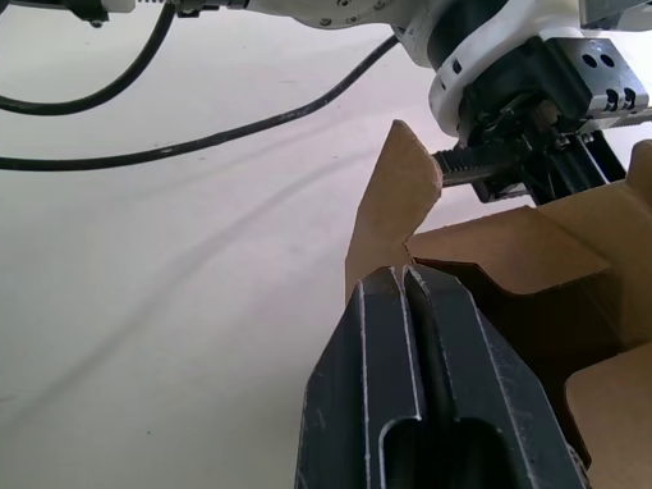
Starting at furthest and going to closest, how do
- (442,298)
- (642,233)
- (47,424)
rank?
(47,424)
(642,233)
(442,298)

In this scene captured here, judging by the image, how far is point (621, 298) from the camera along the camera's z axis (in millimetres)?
117

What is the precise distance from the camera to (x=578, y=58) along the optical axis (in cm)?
14.6

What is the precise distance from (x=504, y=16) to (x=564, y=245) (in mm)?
75

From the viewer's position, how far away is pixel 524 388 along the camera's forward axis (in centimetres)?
6.0

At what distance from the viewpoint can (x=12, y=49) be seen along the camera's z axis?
1.039 feet

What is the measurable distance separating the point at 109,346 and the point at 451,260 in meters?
0.138

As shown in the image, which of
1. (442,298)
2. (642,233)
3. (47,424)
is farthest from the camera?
(47,424)

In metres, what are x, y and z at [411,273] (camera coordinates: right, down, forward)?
(0.015, 0.005, 0.087)

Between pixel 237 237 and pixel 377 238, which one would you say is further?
pixel 237 237

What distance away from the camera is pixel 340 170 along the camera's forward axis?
235mm

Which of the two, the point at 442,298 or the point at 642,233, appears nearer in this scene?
the point at 442,298

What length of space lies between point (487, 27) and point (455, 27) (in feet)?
0.066

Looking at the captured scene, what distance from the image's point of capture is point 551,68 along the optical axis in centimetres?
14.7

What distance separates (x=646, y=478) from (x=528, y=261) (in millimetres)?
51

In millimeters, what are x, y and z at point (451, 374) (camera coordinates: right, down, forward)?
(16, 16, 61)

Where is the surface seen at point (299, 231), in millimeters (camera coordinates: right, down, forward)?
(-11, -6, 216)

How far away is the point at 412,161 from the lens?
107 millimetres

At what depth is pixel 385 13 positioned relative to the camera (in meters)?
0.187

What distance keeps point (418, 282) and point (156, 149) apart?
0.672 ft

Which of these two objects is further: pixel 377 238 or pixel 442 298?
pixel 377 238

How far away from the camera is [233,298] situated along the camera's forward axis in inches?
7.79

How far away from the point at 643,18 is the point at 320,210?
134mm
